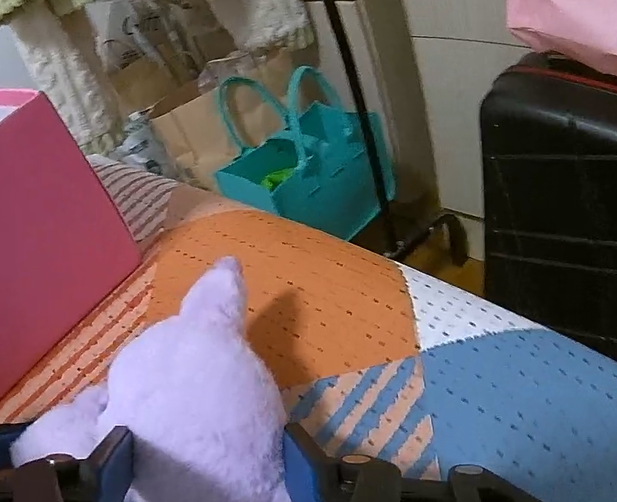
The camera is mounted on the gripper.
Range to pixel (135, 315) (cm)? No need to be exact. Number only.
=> 24
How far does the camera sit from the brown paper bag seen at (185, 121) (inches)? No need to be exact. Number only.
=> 39
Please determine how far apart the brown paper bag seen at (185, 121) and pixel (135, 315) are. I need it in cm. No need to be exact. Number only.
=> 81
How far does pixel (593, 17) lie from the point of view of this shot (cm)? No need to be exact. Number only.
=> 49
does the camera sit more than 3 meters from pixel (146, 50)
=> No.
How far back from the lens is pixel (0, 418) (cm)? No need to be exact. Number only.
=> 21
